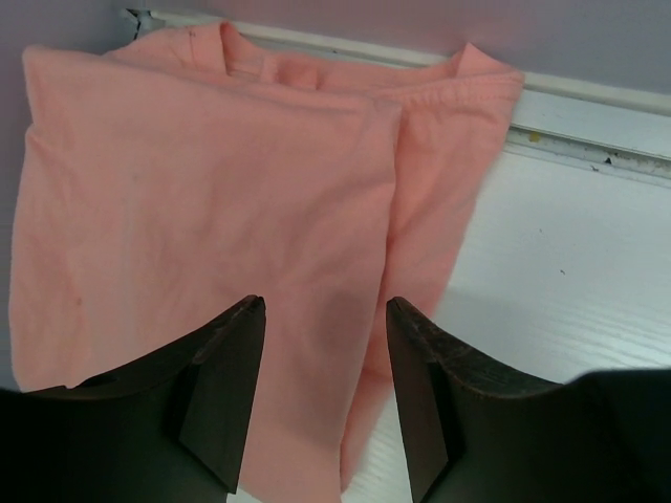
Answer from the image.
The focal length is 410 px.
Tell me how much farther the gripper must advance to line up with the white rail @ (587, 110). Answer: 10.2 centimeters
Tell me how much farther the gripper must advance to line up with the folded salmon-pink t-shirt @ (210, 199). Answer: 7.3 centimeters
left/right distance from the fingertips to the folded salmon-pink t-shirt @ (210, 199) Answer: 5.9 centimeters left
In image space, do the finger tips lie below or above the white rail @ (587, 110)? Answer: below
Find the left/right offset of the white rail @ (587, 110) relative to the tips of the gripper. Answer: 13.0 centimeters right
